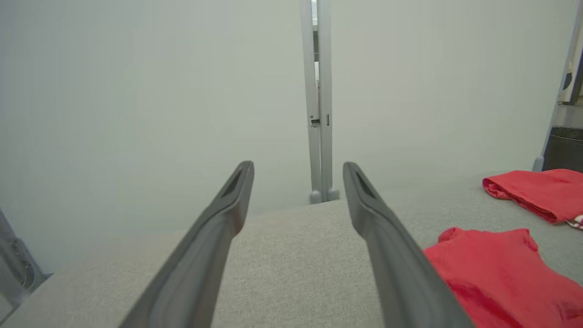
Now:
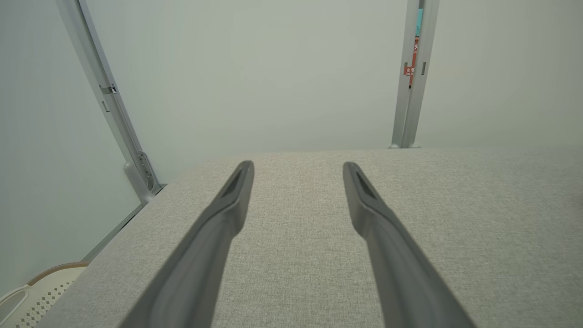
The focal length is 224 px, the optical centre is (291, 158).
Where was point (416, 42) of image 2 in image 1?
[318, 94]
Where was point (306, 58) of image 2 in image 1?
[213, 116]
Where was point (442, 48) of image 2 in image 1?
[340, 101]
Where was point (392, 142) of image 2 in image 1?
[313, 188]
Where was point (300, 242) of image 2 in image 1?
out of view
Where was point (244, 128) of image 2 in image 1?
[150, 194]
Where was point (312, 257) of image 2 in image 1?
out of view
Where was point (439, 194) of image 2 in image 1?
[342, 269]
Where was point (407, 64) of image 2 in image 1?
[313, 116]
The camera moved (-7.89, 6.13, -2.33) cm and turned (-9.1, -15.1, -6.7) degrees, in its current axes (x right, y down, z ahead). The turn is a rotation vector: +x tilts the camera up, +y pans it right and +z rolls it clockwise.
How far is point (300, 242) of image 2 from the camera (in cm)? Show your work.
In image 1: out of view, so can't triangulate
Depth by eye ≈ 26.5 cm
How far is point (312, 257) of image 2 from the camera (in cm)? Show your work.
In image 1: out of view, so can't triangulate
Depth by eye ≈ 24.6 cm
